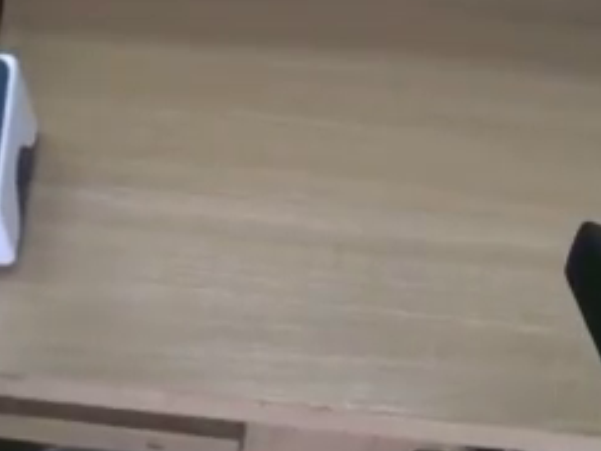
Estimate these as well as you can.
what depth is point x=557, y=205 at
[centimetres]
53.6 centimetres
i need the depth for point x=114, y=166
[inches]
20.1 inches
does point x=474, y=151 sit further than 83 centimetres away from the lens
No
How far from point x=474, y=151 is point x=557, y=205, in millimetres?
64 millimetres
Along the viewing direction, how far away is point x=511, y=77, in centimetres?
60.3 centimetres
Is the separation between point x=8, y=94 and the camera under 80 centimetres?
Yes
